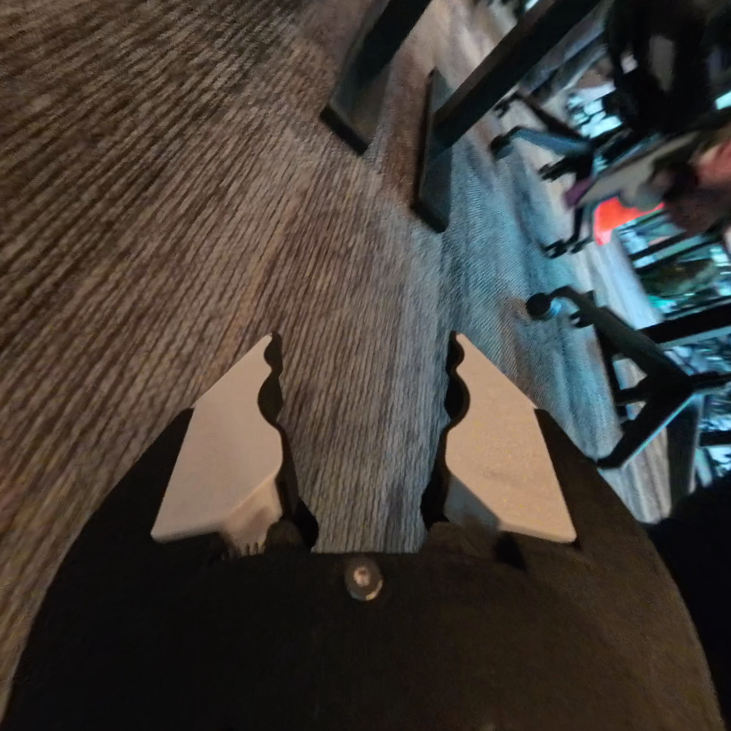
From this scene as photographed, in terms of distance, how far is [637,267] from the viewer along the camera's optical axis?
3.52 metres

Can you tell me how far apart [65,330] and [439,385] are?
0.38m

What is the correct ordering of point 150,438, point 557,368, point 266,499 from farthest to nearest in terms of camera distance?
point 557,368
point 150,438
point 266,499

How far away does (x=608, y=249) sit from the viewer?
2347mm

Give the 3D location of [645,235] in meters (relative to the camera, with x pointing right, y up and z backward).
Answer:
(3.212, 1.493, -3.522)

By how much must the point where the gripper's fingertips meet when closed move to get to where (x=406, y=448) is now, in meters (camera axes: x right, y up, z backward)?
(0.046, -0.110, -0.197)

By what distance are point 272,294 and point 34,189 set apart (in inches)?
6.51

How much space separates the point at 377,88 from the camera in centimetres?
51.3

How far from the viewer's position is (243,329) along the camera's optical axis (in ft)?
0.87

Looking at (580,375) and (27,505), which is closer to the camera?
(27,505)

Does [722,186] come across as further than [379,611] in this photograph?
Yes

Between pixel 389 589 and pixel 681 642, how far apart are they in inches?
1.72

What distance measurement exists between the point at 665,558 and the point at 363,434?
1.029ft

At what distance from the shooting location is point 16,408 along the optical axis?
0.17 metres

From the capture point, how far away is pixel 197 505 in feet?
0.21

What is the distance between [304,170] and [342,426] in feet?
1.03

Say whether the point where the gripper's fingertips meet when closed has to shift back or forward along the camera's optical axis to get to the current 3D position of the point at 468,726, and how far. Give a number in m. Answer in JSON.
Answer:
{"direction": "back", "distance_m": 0.115}

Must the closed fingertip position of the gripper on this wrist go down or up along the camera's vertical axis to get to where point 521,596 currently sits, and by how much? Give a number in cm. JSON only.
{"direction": "down", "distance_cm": 5.1}

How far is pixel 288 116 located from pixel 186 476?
468 mm

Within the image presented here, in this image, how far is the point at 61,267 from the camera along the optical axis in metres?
0.20

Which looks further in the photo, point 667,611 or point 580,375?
point 580,375

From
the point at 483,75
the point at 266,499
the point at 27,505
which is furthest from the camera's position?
the point at 483,75

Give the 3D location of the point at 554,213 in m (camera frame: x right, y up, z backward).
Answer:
(0.830, 0.670, -1.347)

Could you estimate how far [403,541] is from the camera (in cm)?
30.7

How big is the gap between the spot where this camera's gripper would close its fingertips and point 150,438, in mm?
163

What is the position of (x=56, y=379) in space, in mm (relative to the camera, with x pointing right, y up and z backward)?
(-183, -8, -181)

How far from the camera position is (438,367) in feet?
1.43
